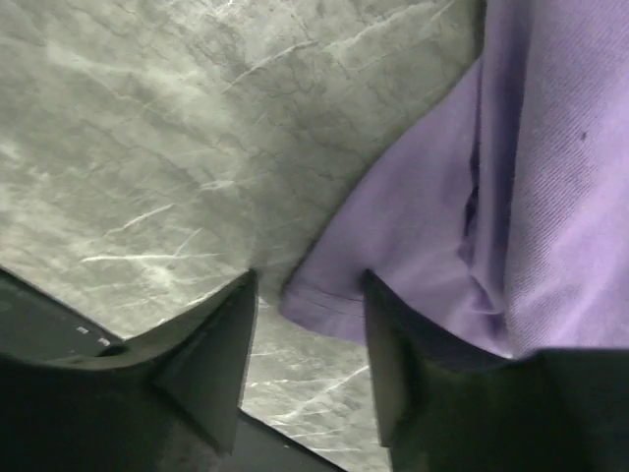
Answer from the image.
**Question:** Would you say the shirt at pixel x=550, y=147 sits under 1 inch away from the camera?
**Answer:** No

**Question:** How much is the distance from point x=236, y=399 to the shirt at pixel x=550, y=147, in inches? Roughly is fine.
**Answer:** 4

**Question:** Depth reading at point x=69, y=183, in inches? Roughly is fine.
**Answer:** 5

